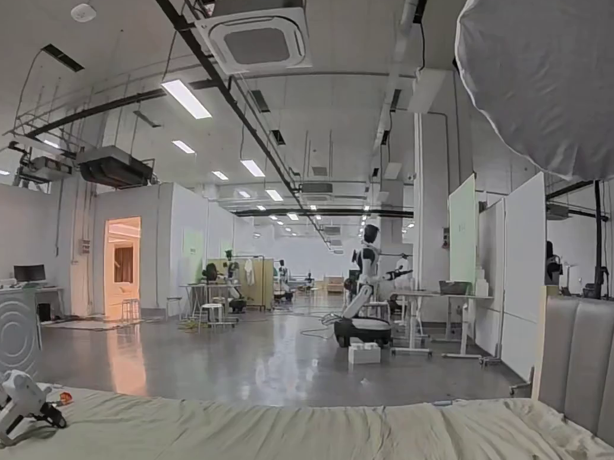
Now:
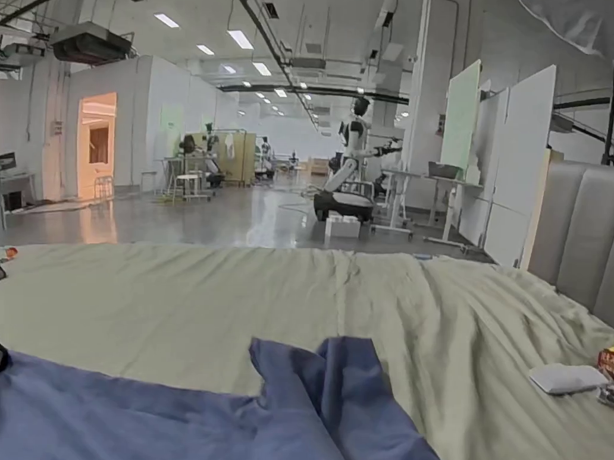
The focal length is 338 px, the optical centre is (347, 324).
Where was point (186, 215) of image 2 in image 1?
[212, 343]
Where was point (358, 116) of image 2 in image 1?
[368, 243]
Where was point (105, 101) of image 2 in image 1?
[130, 223]
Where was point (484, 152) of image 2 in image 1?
[489, 263]
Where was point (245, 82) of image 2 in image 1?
[259, 207]
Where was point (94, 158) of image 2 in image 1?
[119, 277]
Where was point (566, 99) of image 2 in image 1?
[558, 187]
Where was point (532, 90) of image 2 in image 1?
[526, 197]
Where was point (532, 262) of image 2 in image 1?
[542, 391]
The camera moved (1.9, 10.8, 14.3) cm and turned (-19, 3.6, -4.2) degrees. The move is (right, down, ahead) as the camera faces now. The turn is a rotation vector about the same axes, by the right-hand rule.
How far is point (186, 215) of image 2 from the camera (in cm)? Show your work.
Same point in image 1: (212, 343)
Lens distortion: too large to triangulate
Estimated depth ≈ 398.5 cm
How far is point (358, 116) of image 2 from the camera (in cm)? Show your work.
Same point in image 1: (368, 243)
Lens distortion: too large to triangulate
Estimated depth ≈ 340.4 cm
